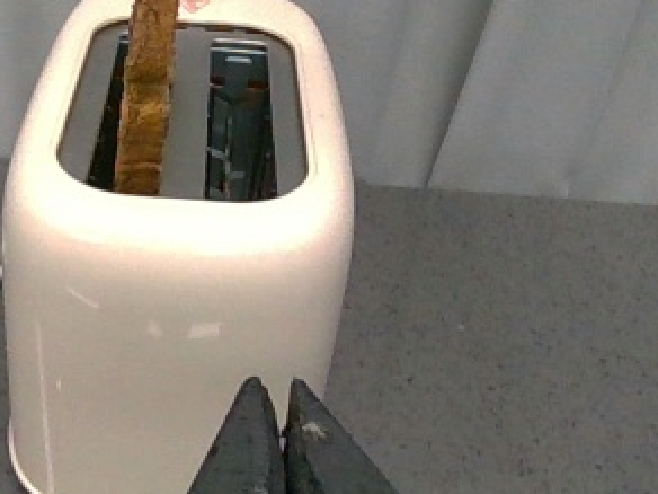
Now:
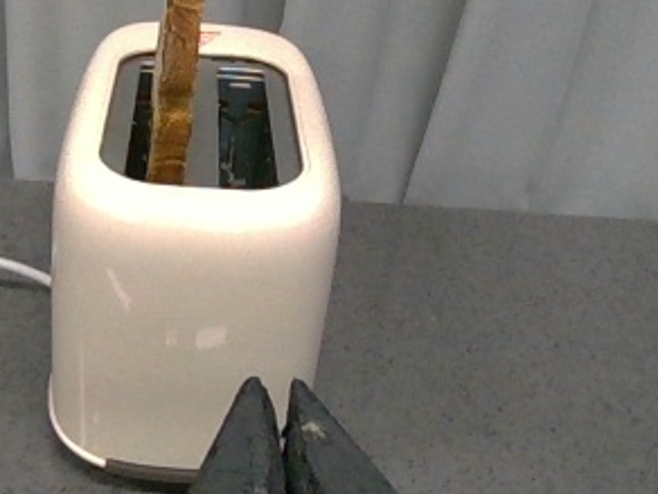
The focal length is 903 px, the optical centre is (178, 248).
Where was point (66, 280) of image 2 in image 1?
[21, 305]
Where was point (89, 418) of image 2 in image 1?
[53, 458]
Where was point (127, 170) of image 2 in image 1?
[90, 176]
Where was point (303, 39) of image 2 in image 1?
[314, 6]
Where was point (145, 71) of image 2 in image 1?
[124, 42]
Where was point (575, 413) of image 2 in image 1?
[624, 446]
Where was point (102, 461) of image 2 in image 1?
out of view
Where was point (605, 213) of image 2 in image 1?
[655, 201]
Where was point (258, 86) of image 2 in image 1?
[259, 61]
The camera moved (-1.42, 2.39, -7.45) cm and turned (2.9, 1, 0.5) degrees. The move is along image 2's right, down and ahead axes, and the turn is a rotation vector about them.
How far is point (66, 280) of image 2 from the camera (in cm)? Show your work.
In image 1: (21, 305)
Lens distortion: small
With the camera's turn undone = (21, 305) rotated by (-2.9, -1, -0.5) degrees = (5, 353)
Shift in y = 353 - 280 = 73 px
Pixels from centre = 353 - 248 = 105 px
Depth = (focal length × move down - pixels from centre × move ahead) / shift = (903 × 2.39 - 105 × (-7.45)) / 73 = (2158.17 - (-782.25)) / 73 = 2940.42 / 73 = 40.3 cm
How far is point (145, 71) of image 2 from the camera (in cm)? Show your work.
In image 1: (124, 42)
Lens distortion: small
With the camera's turn undone = (124, 42) rotated by (-2.9, -1, -0.5) degrees = (107, 90)
Shift in x = 107 - 145 = -38 px
Pixels from centre = 107 - 178 = -71 px
Depth = (focal length × move right - pixels from centre × move ahead) / shift = (903 × (-1.42) - (-71) × (-7.45)) / (-38) = (-1282.26 - 528.95) / (-38) = -1811.21 / (-38) = 47.7 cm
